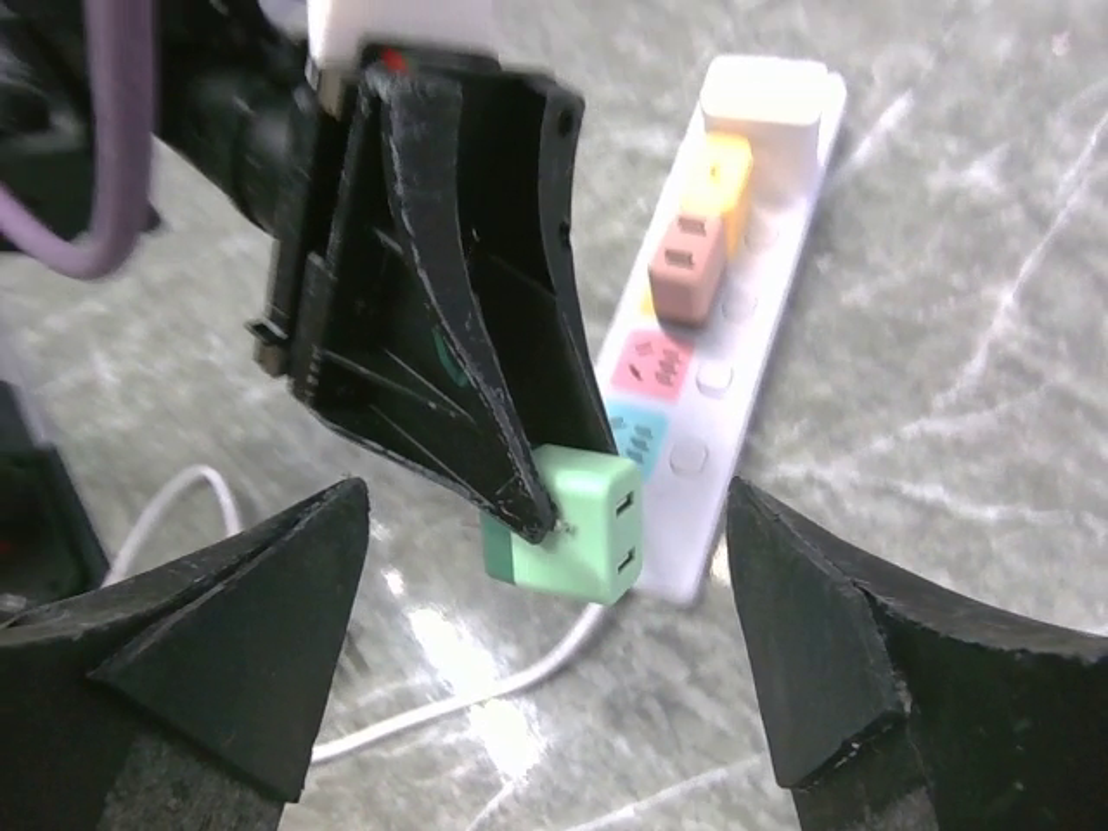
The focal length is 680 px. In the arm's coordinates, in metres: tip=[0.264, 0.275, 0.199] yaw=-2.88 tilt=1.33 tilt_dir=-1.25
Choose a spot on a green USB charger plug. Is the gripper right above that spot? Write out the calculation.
Green USB charger plug: at (586, 561)
Going straight down, the gripper lands at: (592, 549)
Offset right in the image ≈ -0.002 m
Offset up in the image ≈ -0.003 m
Image right, in the arm's axes = (cos(yaw), sin(yaw)) = (cos(-2.88), sin(-2.88)) = (-0.966, -0.259)
Image up, in the arm's axes = (-sin(yaw), cos(yaw)) = (0.259, -0.966)
Move = offset right × image right + offset up × image up = -0.002 × (-0.966, -0.259) + (-0.003) × (0.259, -0.966) = (0.001, 0.003) m
New position = tip + move = (0.264, 0.275) + (0.001, 0.003) = (0.265, 0.278) m
Distance to move = √(0.001² + 0.003²) = 0.003 m
Lined up (within 0.02 m)? 0.003 < 0.02, so yes
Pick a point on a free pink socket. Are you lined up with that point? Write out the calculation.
Free pink socket: at (651, 367)
Going straight down, the gripper lands at: (592, 549)
Offset right in the image ≈ 0.006 m
Offset up in the image ≈ 0.115 m
Image right, in the arm's axes = (cos(yaw), sin(yaw)) = (cos(-2.88), sin(-2.88)) = (-0.966, -0.259)
Image up, in the arm's axes = (-sin(yaw), cos(yaw)) = (0.259, -0.966)
Move = offset right × image right + offset up × image up = 0.006 × (-0.966, -0.259) + 0.115 × (0.259, -0.966) = (0.024, -0.113) m
New position = tip + move = (0.264, 0.275) + (0.024, -0.113) = (0.288, 0.162) m
Distance to move = √(0.024² + (-0.113)²) = 0.116 m
Lined up (within 0.02 m)? 0.116 ≥ 0.02, so no
